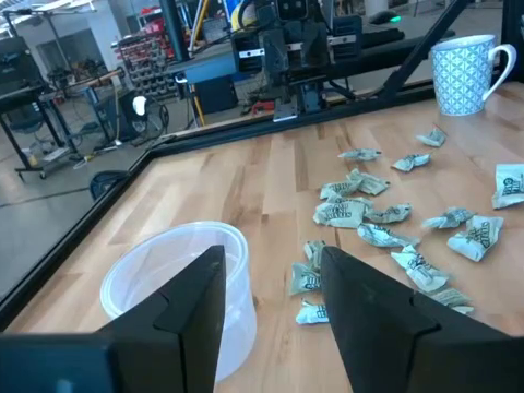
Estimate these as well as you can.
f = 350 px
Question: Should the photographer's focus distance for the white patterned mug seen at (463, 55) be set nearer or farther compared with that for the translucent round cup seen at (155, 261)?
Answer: Farther.

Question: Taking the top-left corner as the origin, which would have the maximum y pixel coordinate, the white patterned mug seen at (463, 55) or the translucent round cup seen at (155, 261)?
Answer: The translucent round cup.

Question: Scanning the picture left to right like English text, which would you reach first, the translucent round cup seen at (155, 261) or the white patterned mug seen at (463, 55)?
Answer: The translucent round cup.

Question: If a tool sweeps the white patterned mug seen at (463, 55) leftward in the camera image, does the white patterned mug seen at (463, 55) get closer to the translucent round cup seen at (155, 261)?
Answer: Yes.

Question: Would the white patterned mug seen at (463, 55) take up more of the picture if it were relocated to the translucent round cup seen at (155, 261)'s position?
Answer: Yes.

